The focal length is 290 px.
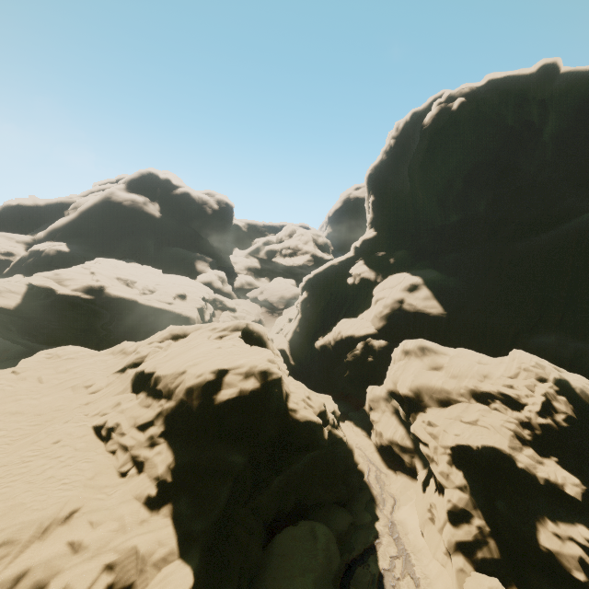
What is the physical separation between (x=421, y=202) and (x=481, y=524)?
126 feet

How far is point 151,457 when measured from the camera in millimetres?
12180

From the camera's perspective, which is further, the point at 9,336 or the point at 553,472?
the point at 9,336

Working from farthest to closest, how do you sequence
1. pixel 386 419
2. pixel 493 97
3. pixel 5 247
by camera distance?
pixel 5 247
pixel 493 97
pixel 386 419

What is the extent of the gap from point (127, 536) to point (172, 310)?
40197mm

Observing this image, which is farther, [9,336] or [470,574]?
[9,336]

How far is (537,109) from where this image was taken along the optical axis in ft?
117

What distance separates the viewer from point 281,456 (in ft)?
46.6

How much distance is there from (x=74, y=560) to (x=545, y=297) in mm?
40090

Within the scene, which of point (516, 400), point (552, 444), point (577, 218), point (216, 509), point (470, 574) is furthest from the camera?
point (577, 218)

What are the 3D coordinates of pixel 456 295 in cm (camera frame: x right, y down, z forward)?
(1813, 15, 3288)

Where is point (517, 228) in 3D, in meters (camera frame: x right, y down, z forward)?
(28.09, -8.28, 37.06)

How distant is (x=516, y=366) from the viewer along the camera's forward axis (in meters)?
20.8

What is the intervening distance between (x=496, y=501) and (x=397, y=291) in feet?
74.9

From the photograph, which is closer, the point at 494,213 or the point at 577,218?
the point at 577,218

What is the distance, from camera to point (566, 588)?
1366cm

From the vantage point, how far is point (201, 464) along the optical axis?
11875 mm

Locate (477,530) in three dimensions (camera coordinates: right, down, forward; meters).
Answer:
(9.57, 12.36, 15.42)

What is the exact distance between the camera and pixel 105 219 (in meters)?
72.9

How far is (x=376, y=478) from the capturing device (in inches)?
985

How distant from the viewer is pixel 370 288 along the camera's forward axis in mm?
42156

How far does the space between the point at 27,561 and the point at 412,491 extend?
75.4 feet

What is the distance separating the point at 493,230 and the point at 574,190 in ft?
31.8
